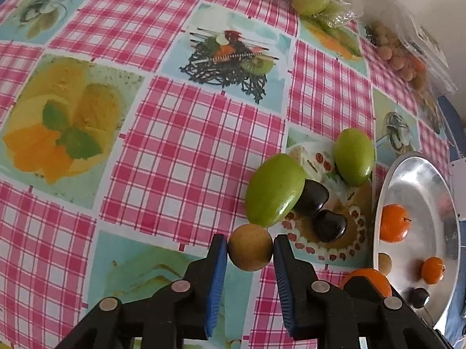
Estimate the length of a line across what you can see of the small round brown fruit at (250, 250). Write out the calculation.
Physical span ~ 2.6 cm
Edge pixels: (250, 223), (250, 271)
Apparent span = 271 - 223 = 48 px
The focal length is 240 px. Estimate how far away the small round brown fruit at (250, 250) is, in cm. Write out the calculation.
Distance from the camera = focal length * physical span / apparent span = 240 * 2.6 / 48 = 13.0 cm
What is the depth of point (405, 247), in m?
0.242
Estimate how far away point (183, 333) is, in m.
0.062
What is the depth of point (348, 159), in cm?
20.1
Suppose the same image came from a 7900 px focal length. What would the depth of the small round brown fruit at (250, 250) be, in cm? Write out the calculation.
Distance from the camera = focal length * physical span / apparent span = 7900 * 2.6 / 48 = 427.9 cm
